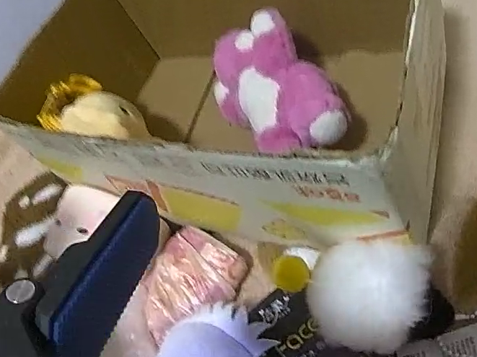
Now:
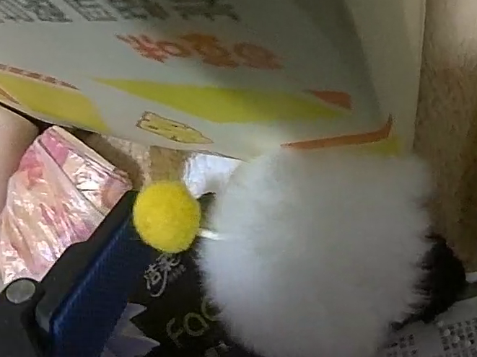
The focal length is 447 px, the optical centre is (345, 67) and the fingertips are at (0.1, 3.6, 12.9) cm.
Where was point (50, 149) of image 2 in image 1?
[190, 241]
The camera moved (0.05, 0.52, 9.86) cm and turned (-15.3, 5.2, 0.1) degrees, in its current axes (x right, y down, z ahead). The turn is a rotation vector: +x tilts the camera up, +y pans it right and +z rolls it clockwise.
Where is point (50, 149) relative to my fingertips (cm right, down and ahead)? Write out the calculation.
In image 1: (190, 241)
Lens distortion: too large to triangulate
Estimated depth ≈ 13.5 cm
Right of the camera ≈ -10.8 cm
Down from the camera ≈ 3.0 cm
From the fingertips = (right, down, depth) − fingertips = (-10.8, 3.0, 13.5) − (0.1, 3.6, 12.9) = (-10.9, -0.6, 0.6) cm
Between the fingers? no
